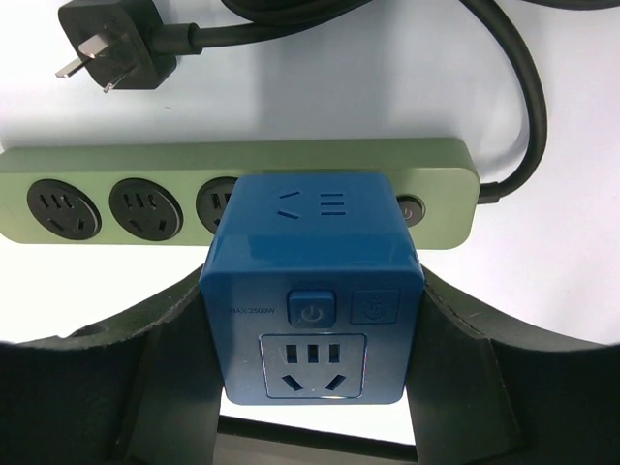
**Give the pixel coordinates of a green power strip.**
x=116, y=163

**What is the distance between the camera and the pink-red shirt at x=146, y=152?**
No pink-red shirt visible.

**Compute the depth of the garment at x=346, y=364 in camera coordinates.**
Not visible.

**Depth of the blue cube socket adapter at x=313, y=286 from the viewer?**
9.7 cm.

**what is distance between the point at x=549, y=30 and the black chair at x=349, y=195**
No black chair in view.

